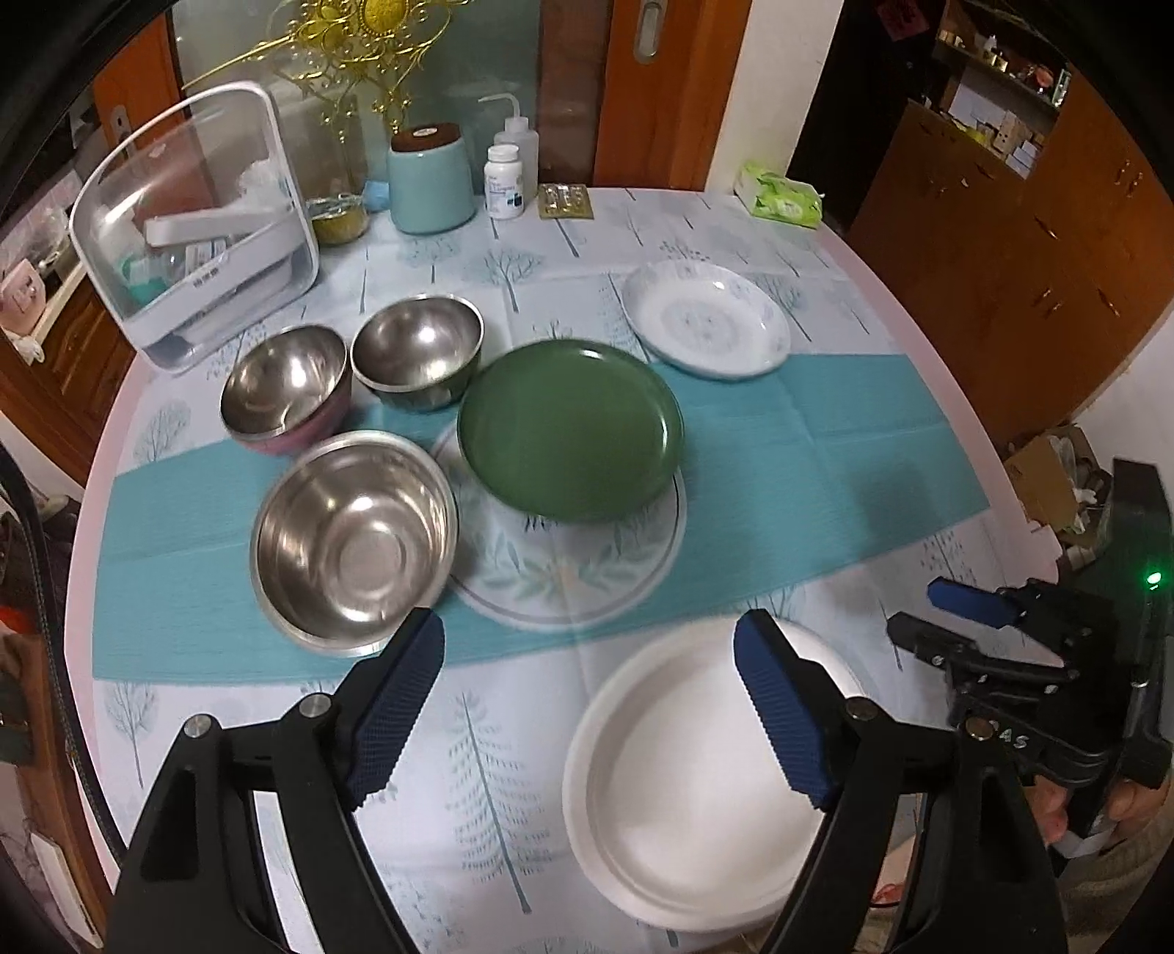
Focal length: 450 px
(1) Not the length, the width: how wide is the green plate seen at (572, 432)? A rough figure will do.
Solution: 0.17 metres
(2) Is it the white plate seen at (706, 319) or the green plate seen at (572, 432) that's closer to the camera?
Solution: the green plate
(3) For this image, determine the depth of the small jar seen at (503, 170). A rough figure will do.
Solution: 0.44 metres
